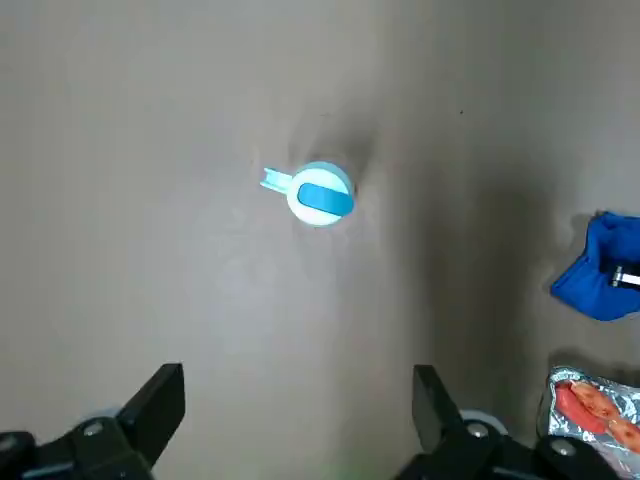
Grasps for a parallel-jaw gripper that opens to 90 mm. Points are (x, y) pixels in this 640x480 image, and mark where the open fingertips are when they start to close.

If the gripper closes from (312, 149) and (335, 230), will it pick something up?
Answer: Yes

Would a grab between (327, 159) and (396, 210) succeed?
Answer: No

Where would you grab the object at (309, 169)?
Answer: [[286, 169], [357, 216]]

